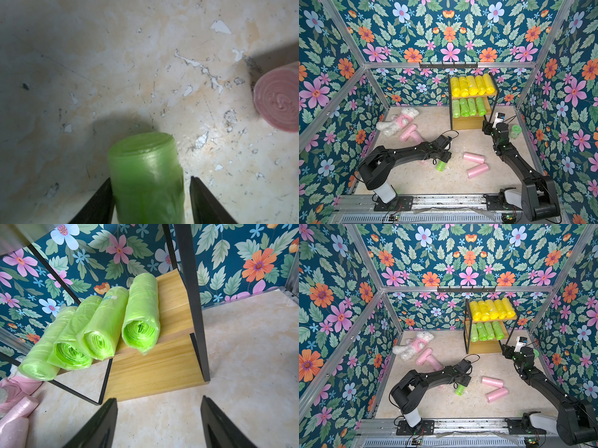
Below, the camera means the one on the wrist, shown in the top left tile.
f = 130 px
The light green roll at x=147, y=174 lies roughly 1.2 in from the fingertips.
